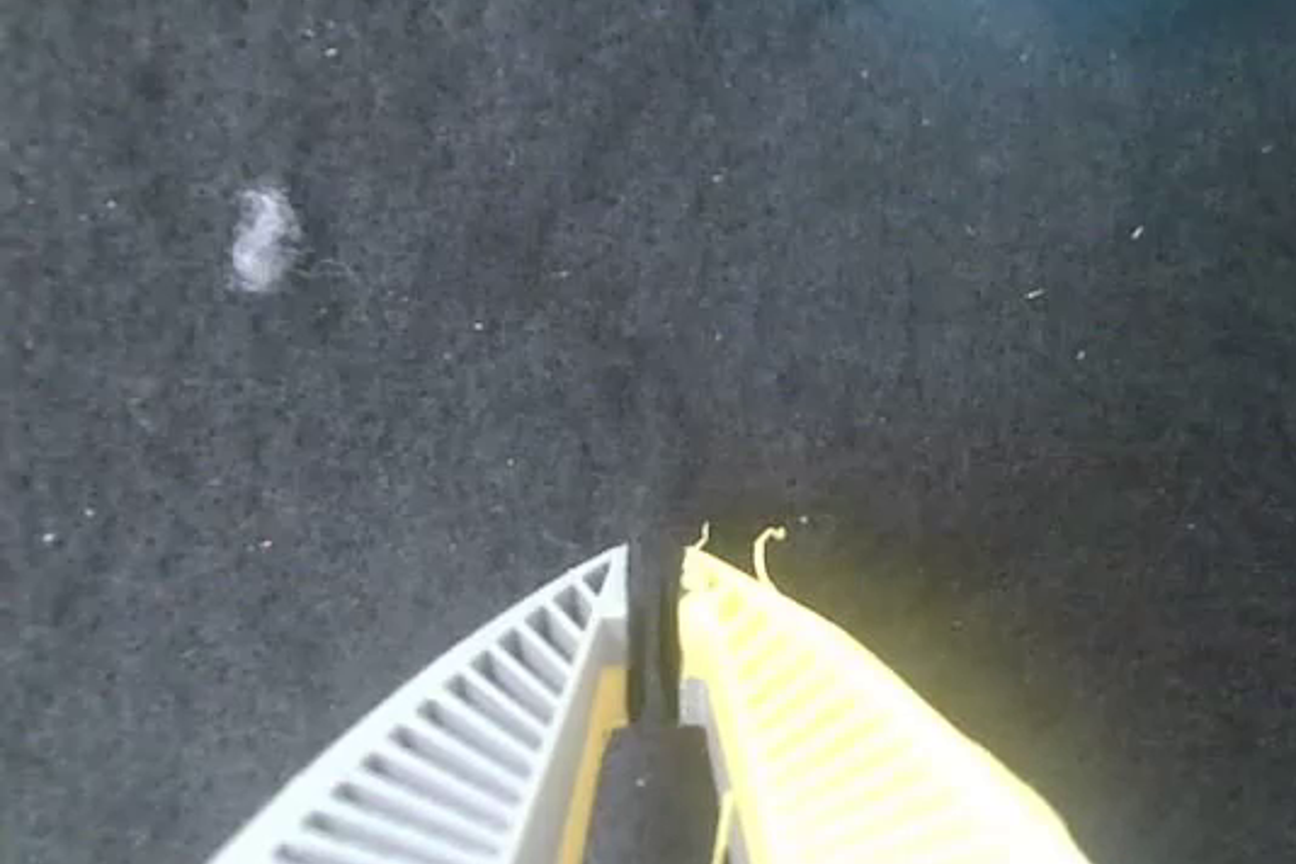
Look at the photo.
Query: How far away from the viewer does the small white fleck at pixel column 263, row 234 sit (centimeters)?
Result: About 15.2 cm.
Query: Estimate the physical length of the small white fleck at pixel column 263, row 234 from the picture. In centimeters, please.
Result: 1.5 cm, roughly.
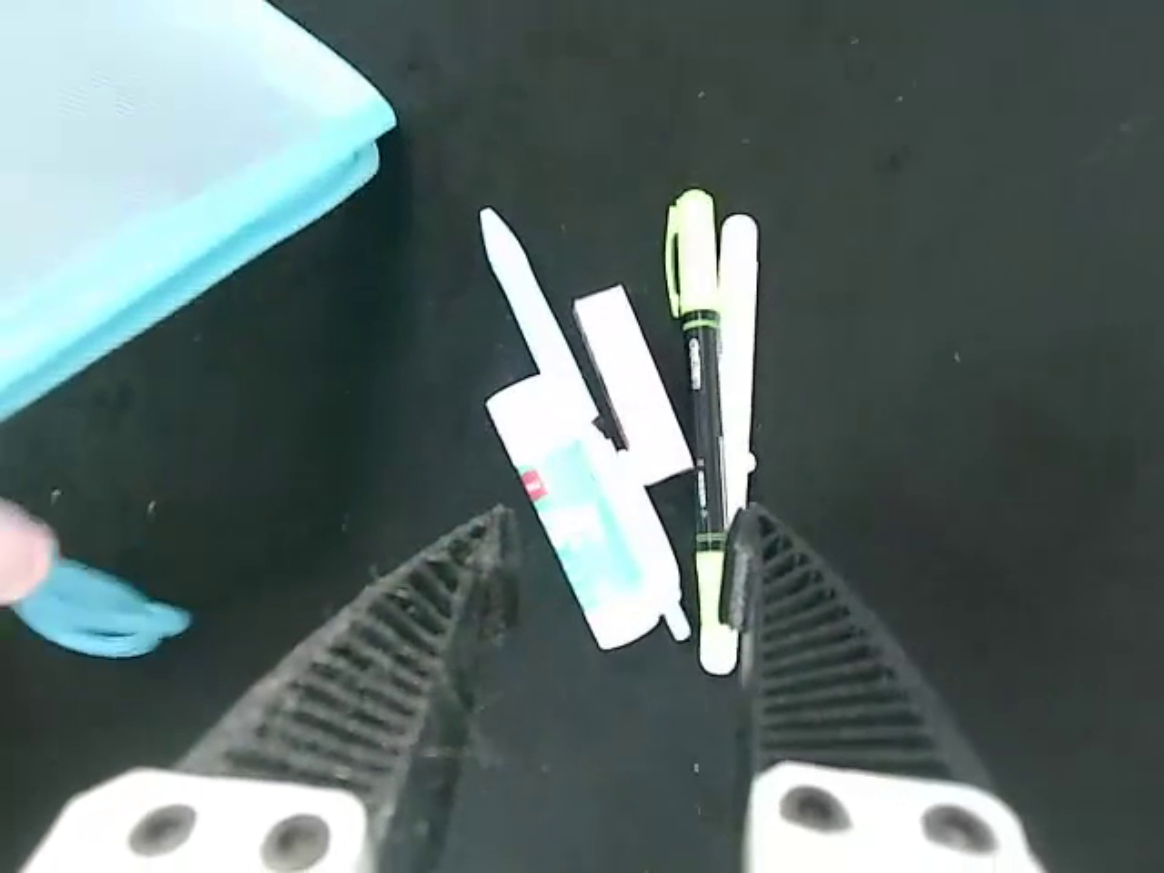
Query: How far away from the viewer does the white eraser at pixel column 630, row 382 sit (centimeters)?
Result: About 26.7 cm.
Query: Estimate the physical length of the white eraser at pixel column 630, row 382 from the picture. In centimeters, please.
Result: 6.5 cm, roughly.
